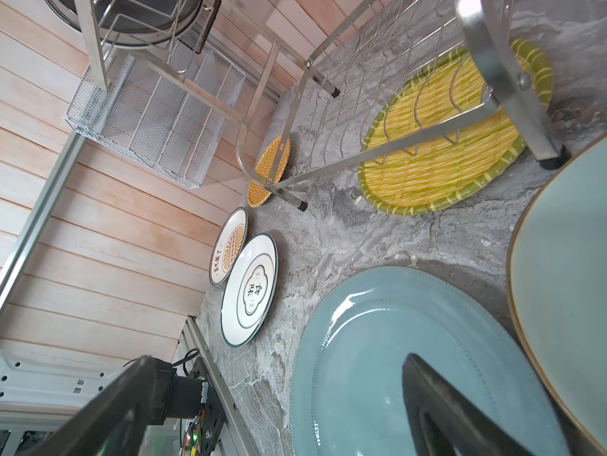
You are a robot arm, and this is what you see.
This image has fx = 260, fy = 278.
### How far off is the grey-blue plate at 384,355 from the spot at 345,140? A rough figure will do.
31 cm.

### What's the camera depth reading for the grey-blue plate at 384,355? A rough figure will do.
24 cm.

### Identify the one closer to the camera: the spot at 338,202 or the spot at 2,203.
The spot at 338,202.

### Measured from the camera, is the spot at 238,193 farther than the spot at 389,157?
Yes.

### So how far away from us is the spot at 148,255 in this picture? A rough figure will do.
69 cm.

### How far is the spot at 45,392 from where the picture was taken? A rough figure will do.
32 cm.

